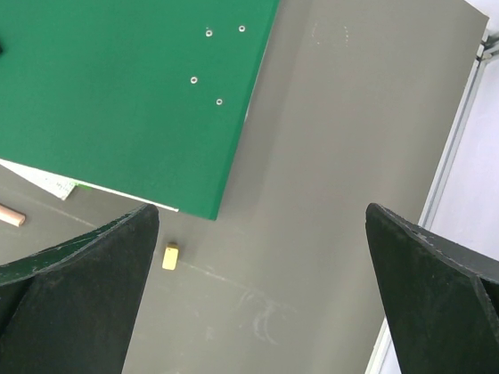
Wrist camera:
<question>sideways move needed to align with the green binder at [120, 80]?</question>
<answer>145 millimetres to the left.</answer>
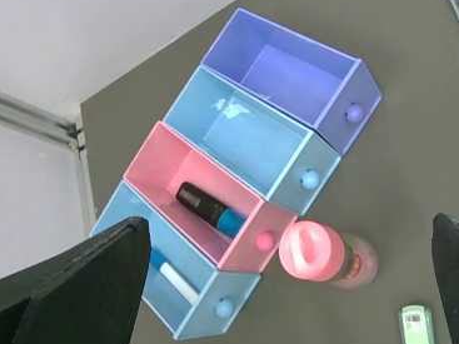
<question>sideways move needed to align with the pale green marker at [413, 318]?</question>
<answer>106 millimetres to the right.</answer>
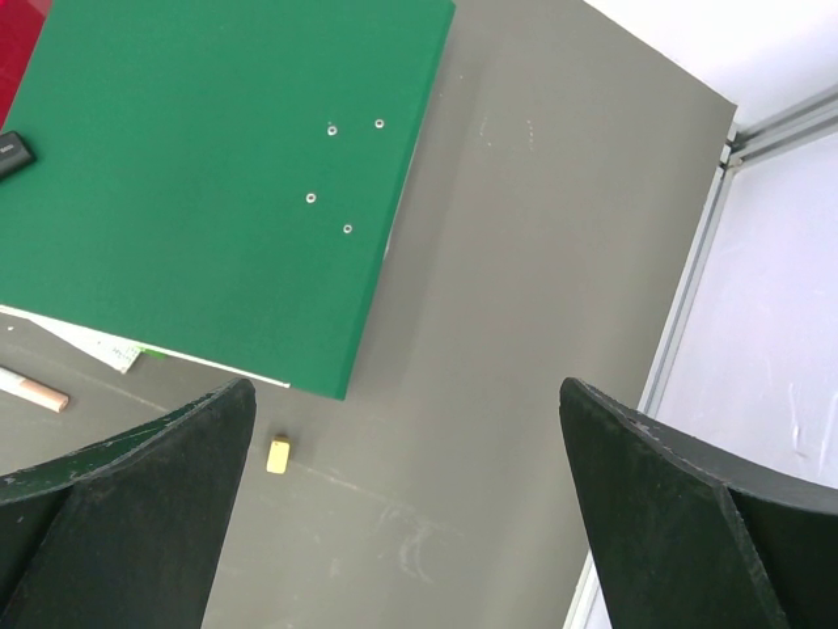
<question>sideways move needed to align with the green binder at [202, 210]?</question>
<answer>146 millimetres to the left.</answer>
